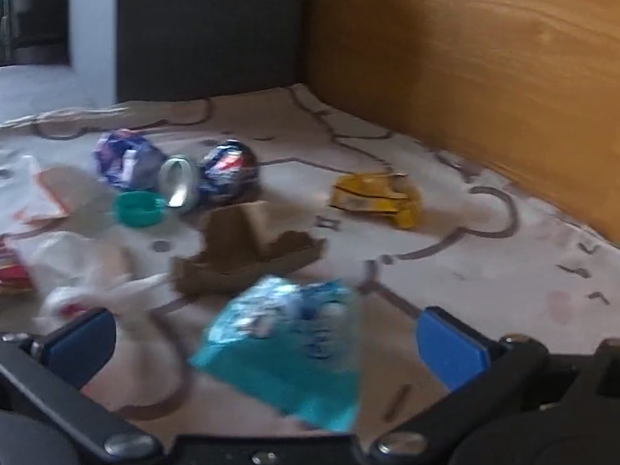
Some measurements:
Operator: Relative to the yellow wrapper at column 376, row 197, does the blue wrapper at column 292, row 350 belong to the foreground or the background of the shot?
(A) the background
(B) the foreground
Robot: B
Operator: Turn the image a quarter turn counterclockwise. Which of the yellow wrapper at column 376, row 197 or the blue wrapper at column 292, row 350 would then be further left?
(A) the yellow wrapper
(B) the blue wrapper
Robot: A
